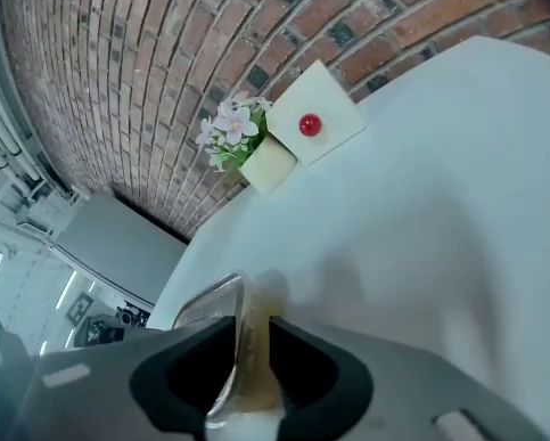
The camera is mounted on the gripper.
Find the real distance, not the image one, between point (235, 146) and point (310, 317). Round it. Don't use digits.
Twenty-seven centimetres
Point (388, 157) or point (235, 146): which one is farther away from the camera?
Point (235, 146)
Compared with point (310, 317), is point (240, 190) farther from the camera?
Yes
What depth would a depth sensor at the camera report for point (189, 157)? Round it. Don't use digits.
Fifty-five centimetres
